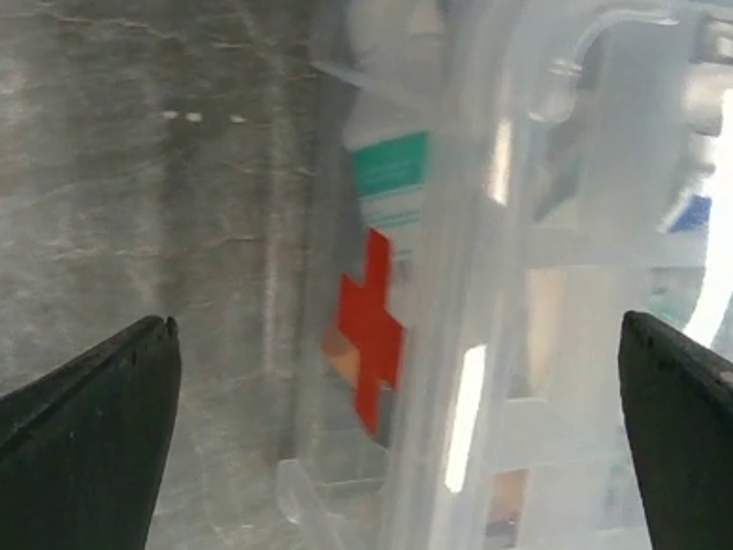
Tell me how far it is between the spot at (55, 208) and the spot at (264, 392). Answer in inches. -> Approximately 3.8 in.
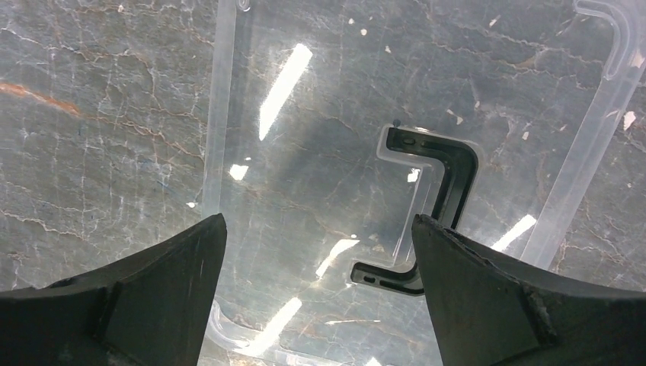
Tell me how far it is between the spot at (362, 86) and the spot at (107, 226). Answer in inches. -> Approximately 7.0 in.
